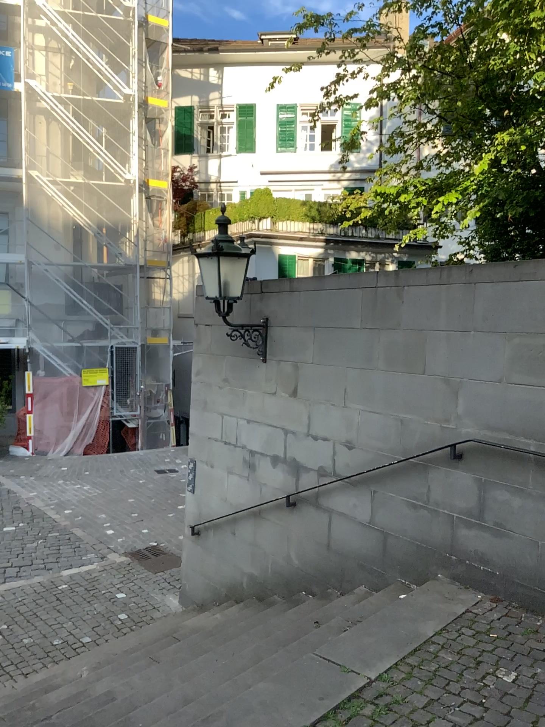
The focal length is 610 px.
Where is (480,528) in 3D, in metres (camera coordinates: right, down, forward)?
(1.28, 1.06, 3.73)

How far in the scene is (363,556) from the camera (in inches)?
175

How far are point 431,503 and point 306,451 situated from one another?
1247 millimetres

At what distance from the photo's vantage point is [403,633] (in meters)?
3.30

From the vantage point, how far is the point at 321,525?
4766mm

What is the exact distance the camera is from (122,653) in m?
4.33

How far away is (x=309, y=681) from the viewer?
286cm

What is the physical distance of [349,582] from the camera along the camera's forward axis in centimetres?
448

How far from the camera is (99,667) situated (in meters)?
4.35

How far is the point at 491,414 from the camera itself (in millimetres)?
3715

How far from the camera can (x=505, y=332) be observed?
143 inches

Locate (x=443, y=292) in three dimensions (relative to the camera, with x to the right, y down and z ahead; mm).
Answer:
(1131, -415, 4016)

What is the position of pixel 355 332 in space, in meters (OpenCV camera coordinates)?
(0.64, -0.18, 4.64)

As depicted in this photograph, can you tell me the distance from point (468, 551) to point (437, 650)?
0.84 metres

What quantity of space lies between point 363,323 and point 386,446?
920 millimetres

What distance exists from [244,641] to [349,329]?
7.60 feet
